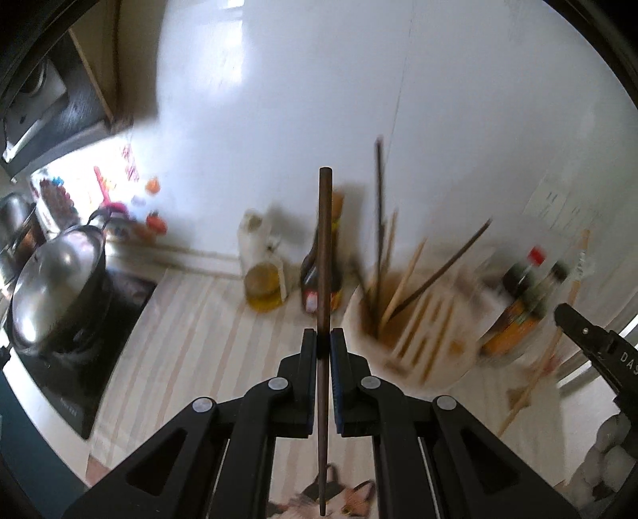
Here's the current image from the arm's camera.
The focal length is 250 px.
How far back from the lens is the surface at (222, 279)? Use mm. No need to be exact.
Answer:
about 487 mm
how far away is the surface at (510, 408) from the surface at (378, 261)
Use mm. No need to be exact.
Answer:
about 439 mm
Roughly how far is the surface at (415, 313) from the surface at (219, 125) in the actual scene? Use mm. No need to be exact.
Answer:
about 351 mm
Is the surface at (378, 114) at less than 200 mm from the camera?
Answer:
no
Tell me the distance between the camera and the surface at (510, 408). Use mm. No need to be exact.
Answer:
about 320 mm
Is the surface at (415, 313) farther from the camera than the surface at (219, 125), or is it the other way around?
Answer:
the surface at (219, 125)
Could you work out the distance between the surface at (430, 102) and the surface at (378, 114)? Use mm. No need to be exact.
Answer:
about 70 mm
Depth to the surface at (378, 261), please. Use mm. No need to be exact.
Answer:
about 237 mm
